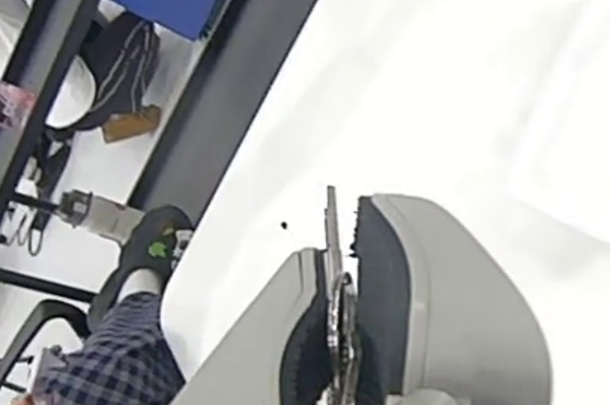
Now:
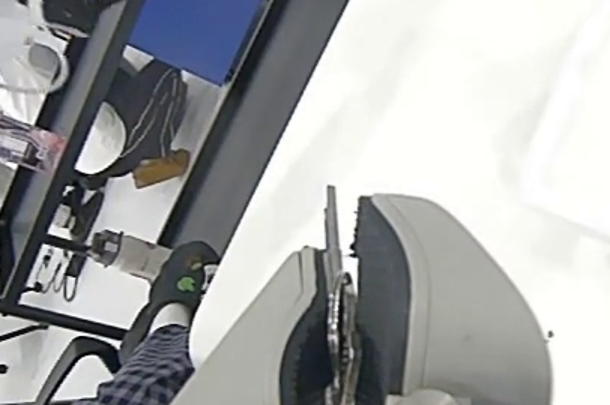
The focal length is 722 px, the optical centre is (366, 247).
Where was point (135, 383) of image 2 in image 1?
[106, 354]
